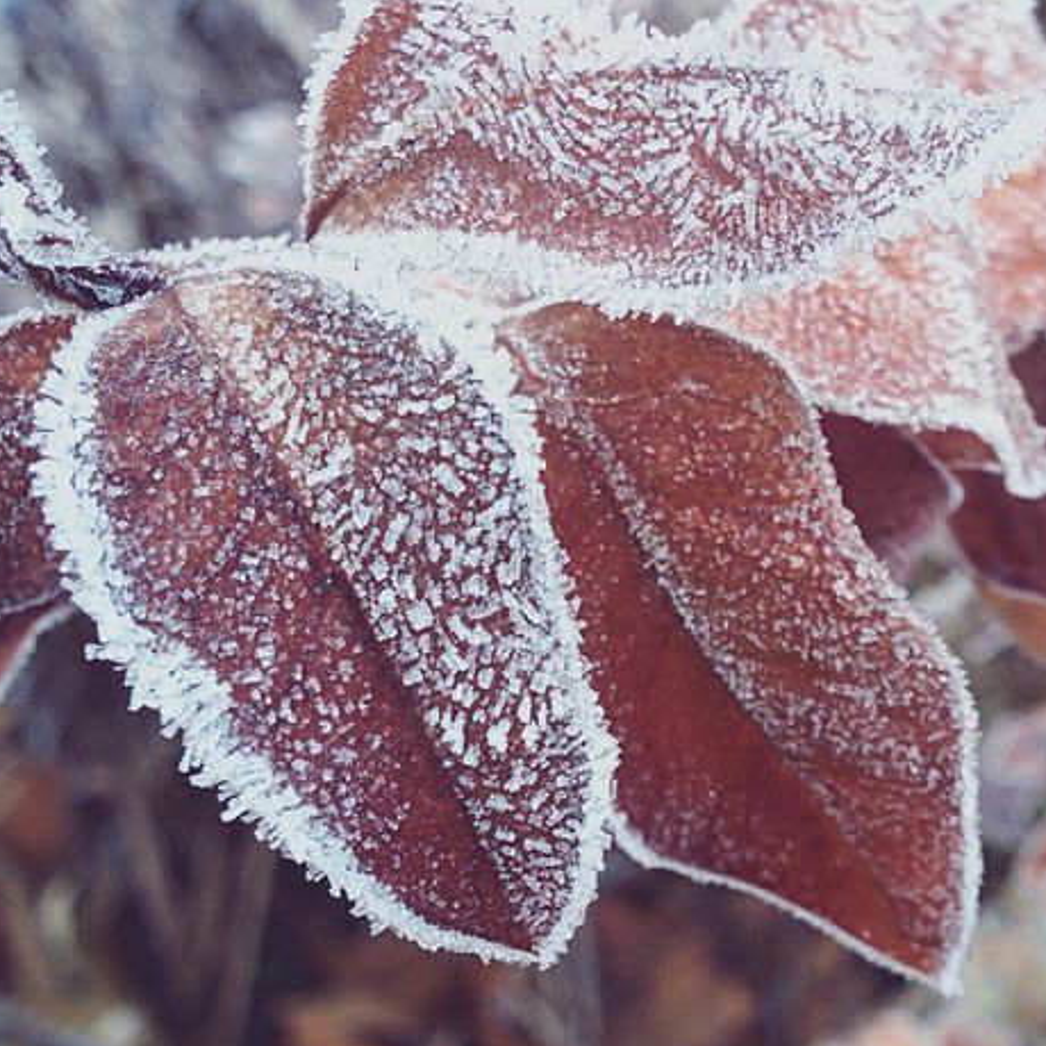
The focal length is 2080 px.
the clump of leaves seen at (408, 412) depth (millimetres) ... 127
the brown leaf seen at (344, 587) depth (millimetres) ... 126
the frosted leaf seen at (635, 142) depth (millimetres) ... 133
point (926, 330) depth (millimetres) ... 155
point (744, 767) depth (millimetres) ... 150
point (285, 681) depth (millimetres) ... 124
